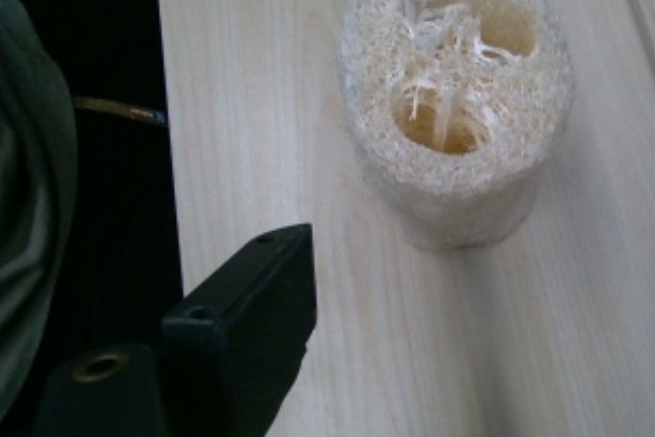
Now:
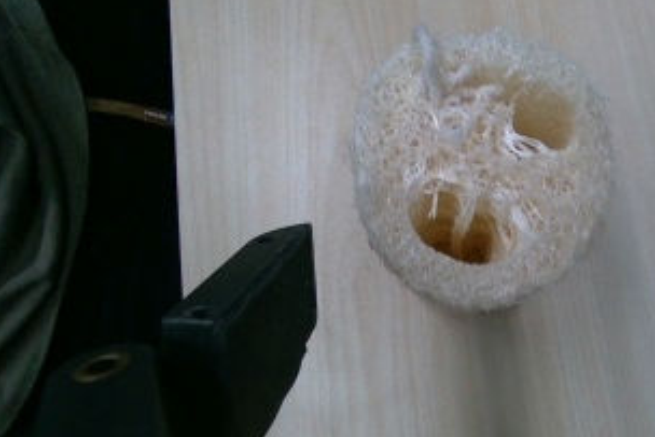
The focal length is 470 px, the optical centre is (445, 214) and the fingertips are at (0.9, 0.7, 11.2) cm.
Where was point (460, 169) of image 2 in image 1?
[436, 73]
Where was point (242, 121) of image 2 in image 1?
[232, 90]
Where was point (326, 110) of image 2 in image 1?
[311, 75]
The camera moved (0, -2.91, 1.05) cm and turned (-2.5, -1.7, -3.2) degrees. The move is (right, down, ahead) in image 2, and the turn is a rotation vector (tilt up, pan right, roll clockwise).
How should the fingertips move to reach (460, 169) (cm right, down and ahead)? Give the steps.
Match in image 1: (436, 73)
Lens distortion: small
With the camera's turn undone = (436, 73) rotated by (2.5, 1.7, 3.2) degrees = (458, 50)
Parallax in y = 50 − 169 = -119 px
Pixels from centre = 50 − 214 = -164 px
Depth = (focal length × move down − pixels from centre × move ahead) ÷ parallax = (470 × (-2.91) − (-164) × 1.05) ÷ (-119) = (-1367.7 − (-172.2)) ÷ (-119) = -1195.5 ÷ (-119) = 10.0 cm
Right of the camera = (x − centre x) × depth ÷ focal length = (460 − 445) × 10.0 ÷ 470 = 0.3 cm
Down from the camera = (y − centre y) × depth ÷ focal length = (169 − 214) × 10.0 ÷ 470 = -1.0 cm
Offset = (right, down, depth) − fingertips = (0.3, -1.0, 10.0) − (0.9, 0.7, 11.2) = (-0.6, -1.7, -1.2) cm
Is that point where the fingertips would close? no
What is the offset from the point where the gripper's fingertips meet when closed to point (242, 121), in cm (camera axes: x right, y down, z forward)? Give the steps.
Match in image 1: (232, 90)
Lens distortion: small
With the camera's turn undone = (232, 90) rotated by (2.5, 1.7, 3.2) degrees = (254, 58)
Parallax in y = 58 − 121 = -63 px
Pixels from centre = 58 − 214 = -156 px
Depth = (focal length × move down − pixels from centre × move ahead) ÷ parallax = (470 × (-2.91) − (-156) × 1.05) ÷ (-63) = (-1367.7 − (-163.8)) ÷ (-63) = -1203.9 ÷ (-63) = 19.1 cm
Right of the camera = (x − centre x) × depth ÷ focal length = (242 − 445) × 19.1 ÷ 470 = -8.2 cm
Down from the camera = (y − centre y) × depth ÷ focal length = (121 − 214) × 19.1 ÷ 470 = -3.8 cm
Offset = (right, down, depth) − fingertips = (-8.2, -3.8, 19.1) − (0.9, 0.7, 11.2) = (-9.1, -4.5, 7.9) cm
Is that point where the fingertips would close? no
